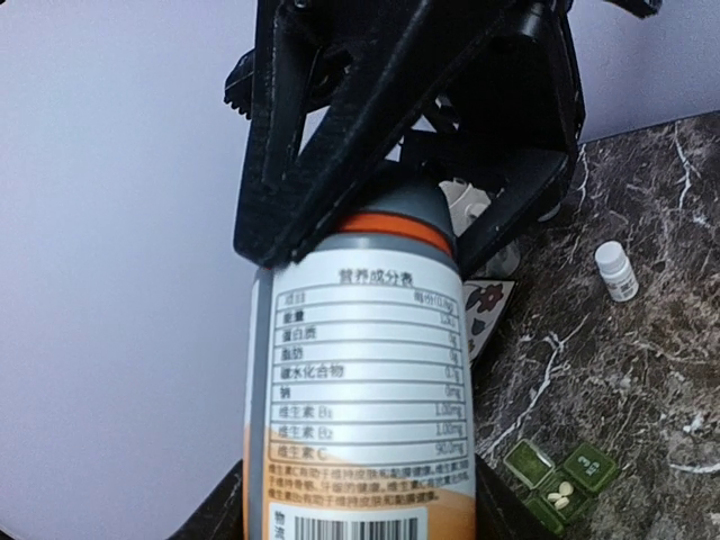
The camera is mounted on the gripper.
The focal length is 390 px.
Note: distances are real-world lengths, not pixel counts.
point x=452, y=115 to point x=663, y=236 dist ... 35.4 cm
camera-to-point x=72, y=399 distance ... 46.5 cm
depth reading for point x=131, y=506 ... 48.8 cm
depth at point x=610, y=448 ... 24.1 cm
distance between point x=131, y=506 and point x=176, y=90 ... 70.3 cm
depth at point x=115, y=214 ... 51.4 cm
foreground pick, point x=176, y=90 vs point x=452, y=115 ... point x=452, y=115
